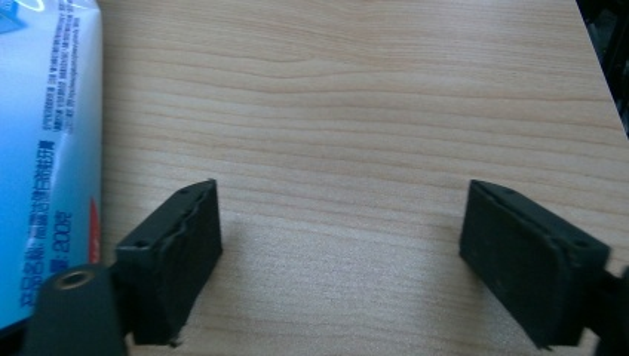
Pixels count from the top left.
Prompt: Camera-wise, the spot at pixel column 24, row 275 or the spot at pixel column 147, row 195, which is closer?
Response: the spot at pixel column 24, row 275

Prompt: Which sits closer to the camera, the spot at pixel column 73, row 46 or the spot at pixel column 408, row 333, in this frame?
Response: the spot at pixel column 408, row 333

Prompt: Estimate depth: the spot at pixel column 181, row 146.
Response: around 123 millimeters

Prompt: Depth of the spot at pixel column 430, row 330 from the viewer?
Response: around 93 millimeters

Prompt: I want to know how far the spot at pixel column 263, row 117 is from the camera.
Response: around 129 millimeters

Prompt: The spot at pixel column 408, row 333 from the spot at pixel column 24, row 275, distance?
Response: around 96 millimeters

